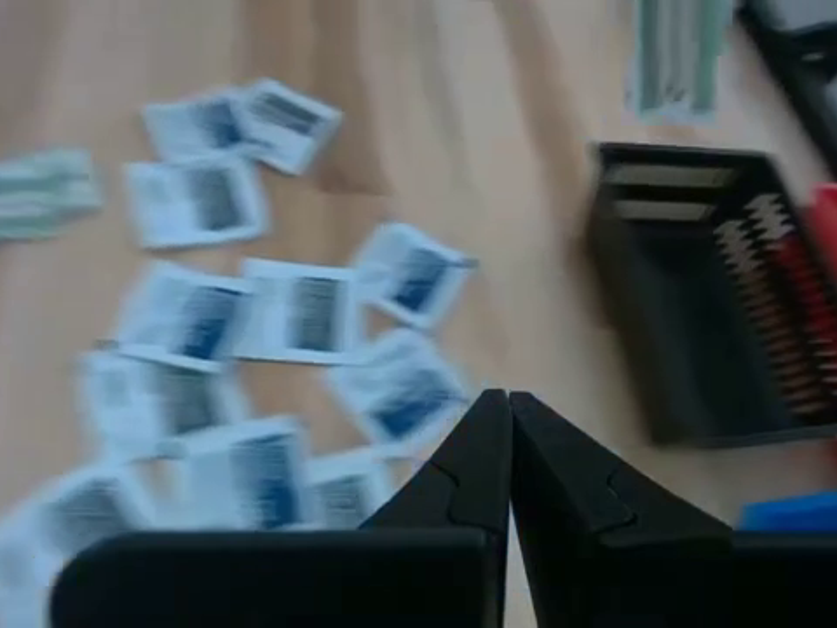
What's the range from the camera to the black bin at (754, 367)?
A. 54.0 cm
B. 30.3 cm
B
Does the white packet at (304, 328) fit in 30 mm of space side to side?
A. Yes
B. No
B
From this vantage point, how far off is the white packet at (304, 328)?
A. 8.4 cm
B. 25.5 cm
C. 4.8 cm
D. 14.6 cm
B
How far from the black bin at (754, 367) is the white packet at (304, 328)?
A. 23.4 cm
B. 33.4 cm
A
